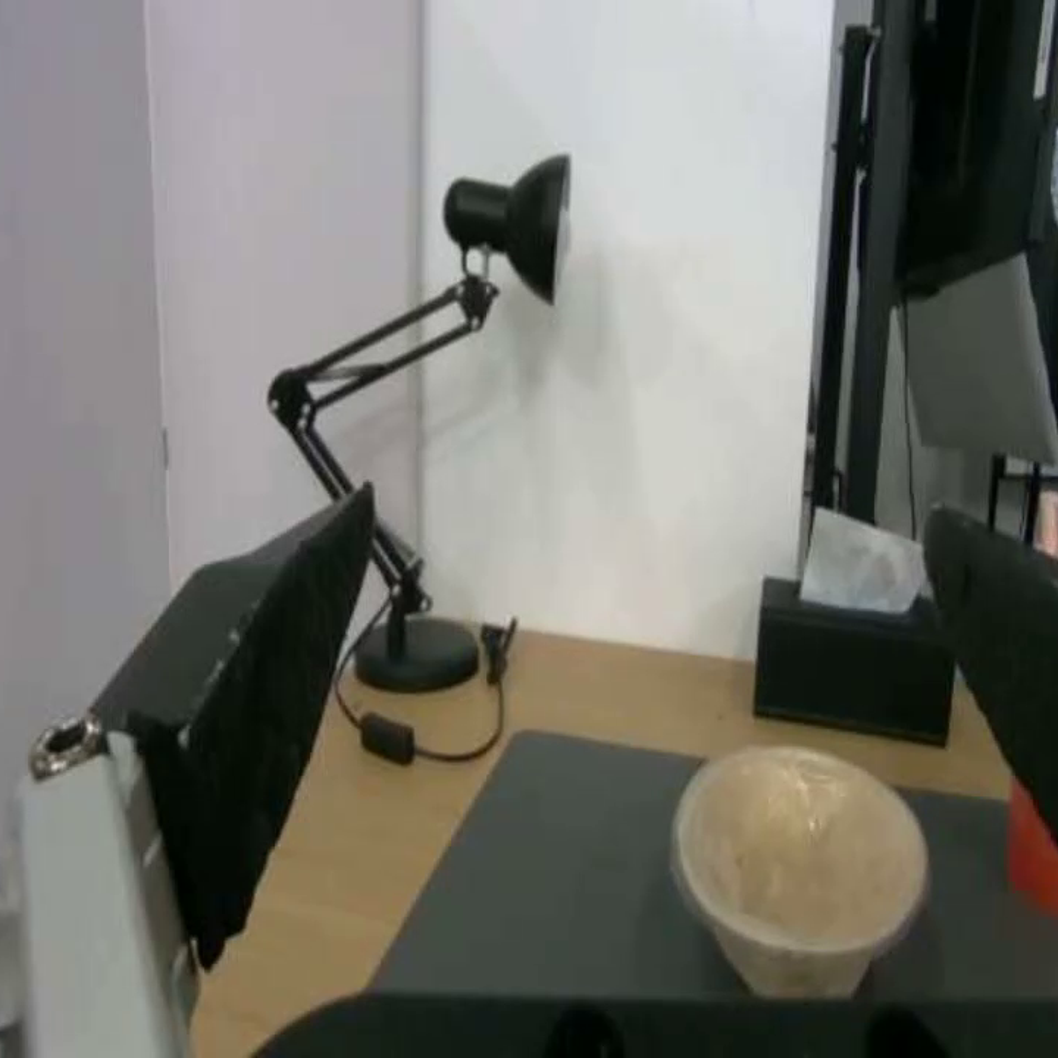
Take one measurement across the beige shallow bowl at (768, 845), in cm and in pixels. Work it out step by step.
True size: about 15.5 cm
Endpoints: (691, 780), (888, 947)
Size in the image = sqrt((888 - 691)^2 + (947 - 780)^2) = 258 px
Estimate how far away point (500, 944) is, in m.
0.46
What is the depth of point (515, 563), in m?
1.01
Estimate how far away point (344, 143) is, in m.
0.97
